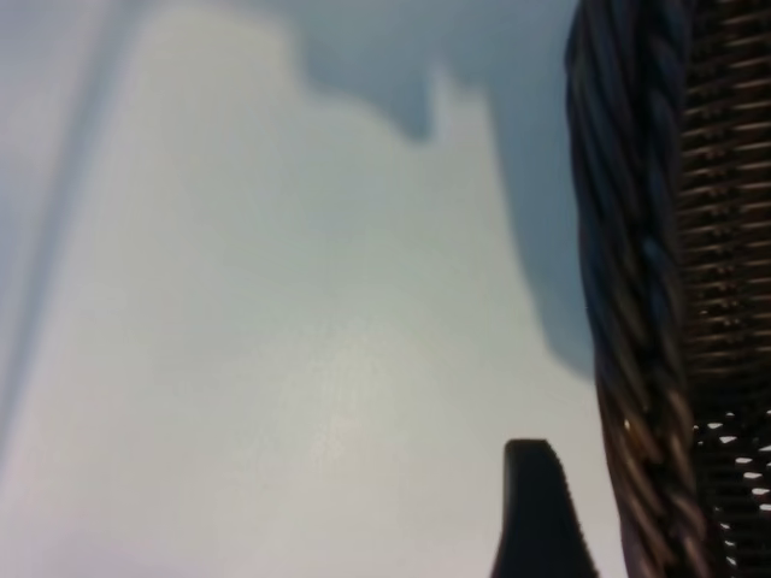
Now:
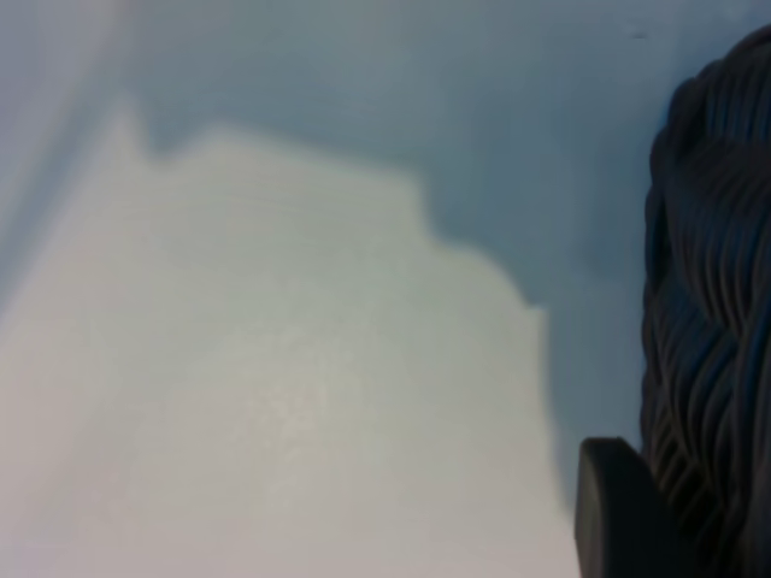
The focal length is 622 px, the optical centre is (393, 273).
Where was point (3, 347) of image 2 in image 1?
[117, 287]
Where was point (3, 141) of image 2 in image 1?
[104, 125]
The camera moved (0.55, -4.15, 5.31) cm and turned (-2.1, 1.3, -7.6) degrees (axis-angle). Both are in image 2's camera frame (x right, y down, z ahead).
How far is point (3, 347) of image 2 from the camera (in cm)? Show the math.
Same point in image 1: (117, 287)
Lens distortion: small
With the camera's turn undone = (117, 287) rotated by (2.1, -1.3, 7.6) degrees = (102, 226)
Disparity in y = 226 − 347 = -121 px
Pixels from centre = 226 − 273 = -47 px
Depth = (focal length × move down − pixels from centre × move ahead) ÷ disparity = (622 × (-4.15) − (-47) × 5.31) ÷ (-121) = (-2581.3 − (-249.57)) ÷ (-121) = -2331.73 ÷ (-121) = 19.3 cm
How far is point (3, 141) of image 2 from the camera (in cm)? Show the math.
Same point in image 1: (104, 125)
Lens distortion: small
With the camera's turn undone = (104, 125) rotated by (2.1, -1.3, 7.6) degrees = (108, 60)
Disparity in x = 108 − 3 = 105 px
Pixels from centre = 108 − 393 = -285 px
Depth = (focal length × move right − pixels from centre × move ahead) ÷ disparity = (622 × 0.55 − (-285) × 5.31) ÷ 105 = (342.1 − (-1513.35)) ÷ 105 = 1855.45 ÷ 105 = 17.7 cm
